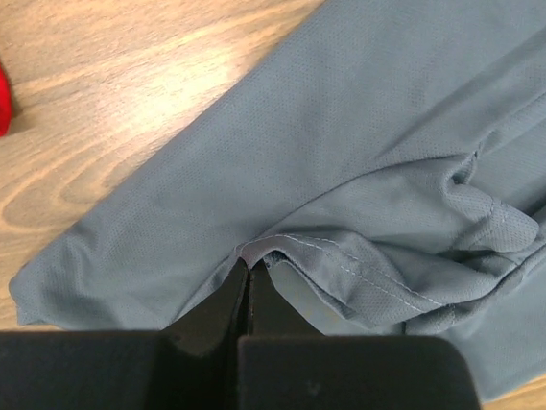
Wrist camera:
Question: Compare the depth of the surface at (465, 16) and the surface at (108, 263); which is closer to the camera? Answer in a sentence.
Answer: Looking at the surface at (465, 16) and the surface at (108, 263), what sits nearer the lens is the surface at (465, 16).

Question: Camera-to-surface at (501, 59) range? Answer in a sentence.
Answer: In this image, the depth of the surface at (501, 59) is roughly 16 cm.

Question: depth of the surface at (433, 307)
Answer in a sentence.
Answer: From where the picture was taken, the surface at (433, 307) is about 17 cm away.

Question: Depth to the surface at (72, 66), please. Answer in a sentence.
Answer: The camera's distance to the surface at (72, 66) comes out to 16 cm.

Question: How far is the surface at (466, 87) from where the picture was taken? Answer in a sentence.
Answer: From the lens, the surface at (466, 87) is about 16 cm away.

Question: Work out how far the surface at (313, 284) is from the camera's viewpoint. Answer in a sentence.
Answer: The depth at the surface at (313, 284) is 17 cm.

Question: What distance separates the surface at (501, 59) from the surface at (465, 16)? Answer in a sentence.
Answer: From the surface at (501, 59) to the surface at (465, 16) it is 2 cm.

